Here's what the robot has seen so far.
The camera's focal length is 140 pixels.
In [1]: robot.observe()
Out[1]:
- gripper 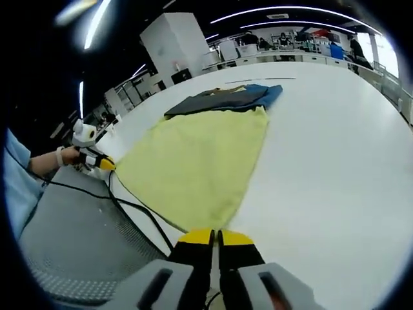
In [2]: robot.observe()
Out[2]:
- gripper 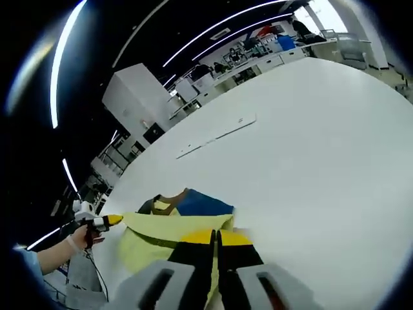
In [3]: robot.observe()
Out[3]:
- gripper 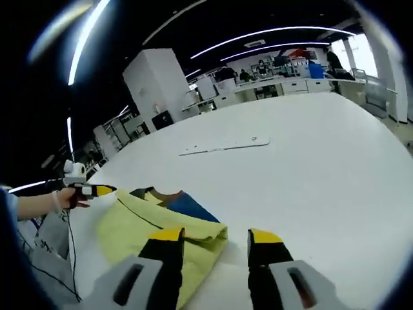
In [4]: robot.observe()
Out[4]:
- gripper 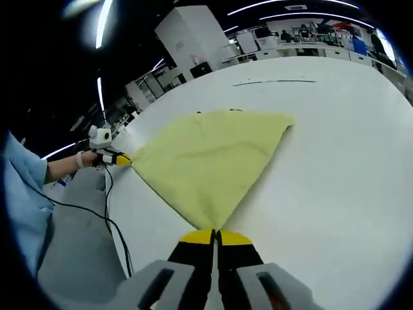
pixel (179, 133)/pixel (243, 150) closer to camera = Pixel (243, 150).
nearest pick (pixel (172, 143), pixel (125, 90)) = Pixel (172, 143).
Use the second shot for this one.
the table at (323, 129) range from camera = 6.3 in.
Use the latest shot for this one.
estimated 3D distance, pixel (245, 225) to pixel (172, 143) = 9.2 in.
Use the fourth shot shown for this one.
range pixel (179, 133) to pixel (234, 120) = 5.5 in.
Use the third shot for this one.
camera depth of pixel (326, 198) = 5.3 in.
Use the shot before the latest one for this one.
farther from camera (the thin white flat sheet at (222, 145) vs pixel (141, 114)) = Pixel (141, 114).
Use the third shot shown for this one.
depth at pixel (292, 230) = 5.1 in.
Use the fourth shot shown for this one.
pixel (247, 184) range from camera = 5.4 in.
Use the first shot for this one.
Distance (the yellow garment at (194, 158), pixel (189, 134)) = 3.1 in.
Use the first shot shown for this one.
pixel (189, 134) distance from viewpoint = 10.3 in.
